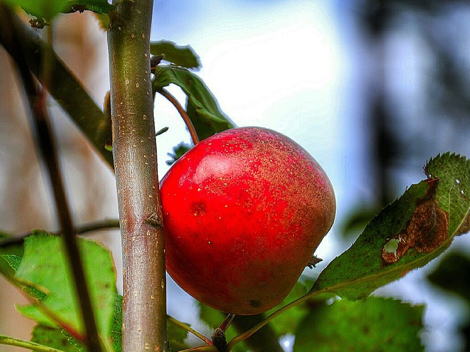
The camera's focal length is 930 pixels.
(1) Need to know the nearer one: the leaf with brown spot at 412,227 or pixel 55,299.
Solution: pixel 55,299
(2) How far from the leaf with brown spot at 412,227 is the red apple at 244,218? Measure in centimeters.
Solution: 6.3cm
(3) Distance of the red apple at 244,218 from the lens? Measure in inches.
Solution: 12.9in
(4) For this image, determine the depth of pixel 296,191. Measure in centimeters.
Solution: 33.7cm
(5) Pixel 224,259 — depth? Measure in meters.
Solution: 0.330m
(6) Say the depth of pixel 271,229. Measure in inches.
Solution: 13.0in
